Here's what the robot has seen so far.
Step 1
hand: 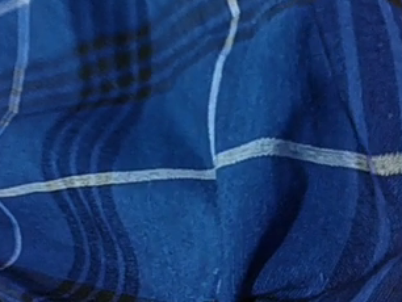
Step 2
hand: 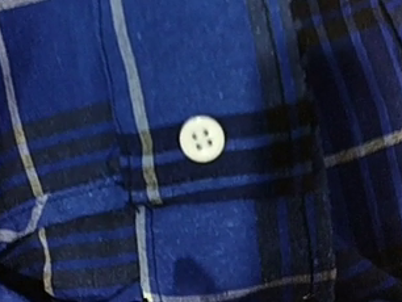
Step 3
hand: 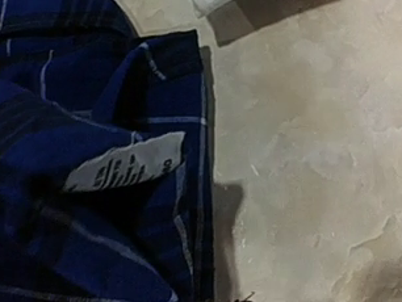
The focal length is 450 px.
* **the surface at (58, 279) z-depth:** 0.175 metres
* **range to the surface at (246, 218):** 0.229 metres
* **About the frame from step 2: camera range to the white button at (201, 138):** 0.124 metres
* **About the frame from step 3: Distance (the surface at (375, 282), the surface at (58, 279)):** 0.151 metres
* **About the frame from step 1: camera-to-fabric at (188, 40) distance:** 0.166 metres
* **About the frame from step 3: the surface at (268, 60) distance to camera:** 0.246 metres
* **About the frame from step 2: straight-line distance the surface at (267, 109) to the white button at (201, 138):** 0.020 metres
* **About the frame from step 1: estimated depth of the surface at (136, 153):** 0.178 metres
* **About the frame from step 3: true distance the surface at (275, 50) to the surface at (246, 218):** 0.095 metres
